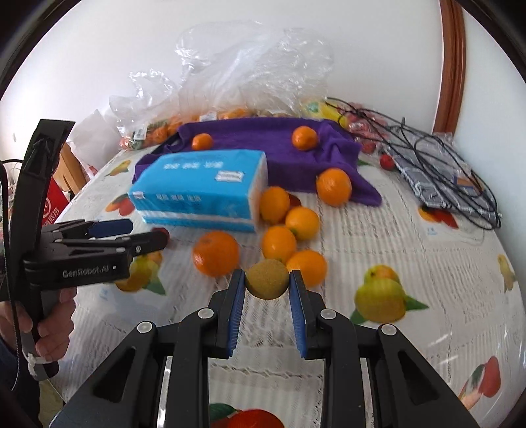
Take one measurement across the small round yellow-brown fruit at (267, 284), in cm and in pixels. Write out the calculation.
Physical size ≈ 2.3 cm
Edges: (266, 259), (268, 299)
Size in the image = √((268 − 266)² + (299 − 259)²) = 40 px
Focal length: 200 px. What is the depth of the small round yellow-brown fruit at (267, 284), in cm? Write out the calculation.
Depth = focal length × physical size / size in the image = 200 × 2.3 / 40 = 11.5 cm
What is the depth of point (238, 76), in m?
0.338
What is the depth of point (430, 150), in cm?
29.3
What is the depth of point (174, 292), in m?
0.167
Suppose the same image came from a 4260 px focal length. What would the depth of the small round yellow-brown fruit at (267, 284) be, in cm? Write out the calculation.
Depth = focal length × physical size / size in the image = 4260 × 2.3 / 40 = 244.9 cm
